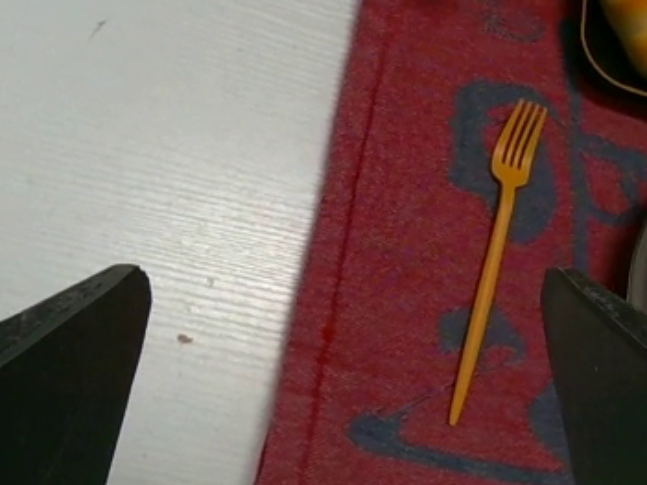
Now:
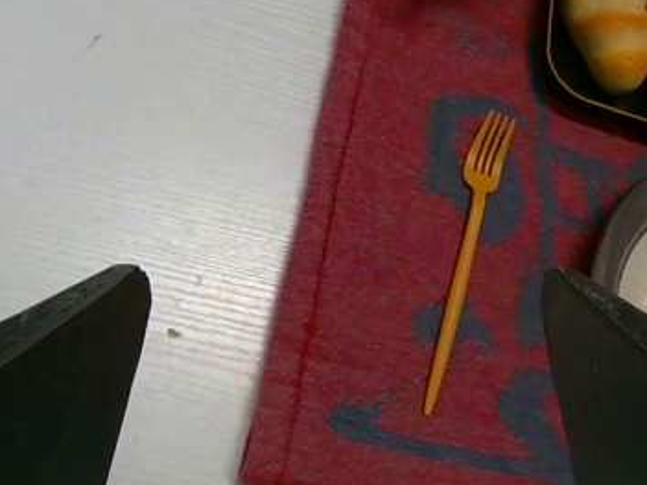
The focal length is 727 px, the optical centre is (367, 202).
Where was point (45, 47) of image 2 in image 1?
[46, 34]
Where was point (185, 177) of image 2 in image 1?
[195, 173]
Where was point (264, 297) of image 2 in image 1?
[280, 300]
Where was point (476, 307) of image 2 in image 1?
[504, 309]
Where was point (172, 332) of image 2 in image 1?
[182, 338]
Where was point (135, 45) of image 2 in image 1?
[142, 31]
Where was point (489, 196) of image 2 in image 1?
[518, 190]
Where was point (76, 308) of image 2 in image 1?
on the gripper
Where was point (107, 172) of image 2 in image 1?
[113, 168]
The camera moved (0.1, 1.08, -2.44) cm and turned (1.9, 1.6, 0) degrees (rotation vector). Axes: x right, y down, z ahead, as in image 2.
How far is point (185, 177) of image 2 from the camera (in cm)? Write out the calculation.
Same point in image 1: (195, 173)
Lens distortion: small
Corrected for the turn = (195, 173) rotated by (-1.9, -1.6, 0) degrees = (174, 197)
Parallax in y = 197 - 177 = 20 px
Pixels from centre = 197 - 202 = -5 px
Depth = (focal length × move down - pixels from centre × move ahead) / parallax = (727 × 1.08 - (-5) × (-2.44)) / 20 = (785.16 - 12.2) / 20 = 772.96 / 20 = 38.6 cm
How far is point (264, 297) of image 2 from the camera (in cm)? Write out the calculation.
Same point in image 1: (280, 300)
Lens distortion: small
Corrected for the turn = (280, 300) rotated by (-1.9, -1.6, 0) degrees = (259, 325)
Parallax in y = 325 - 297 = 28 px
Pixels from centre = 325 - 202 = 123 px
Depth = (focal length × move down - pixels from centre × move ahead) / parallax = (727 × 1.08 - 123 × (-2.44)) / 28 = (785.16 - (-300.12)) / 28 = 1085.28 / 28 = 38.8 cm
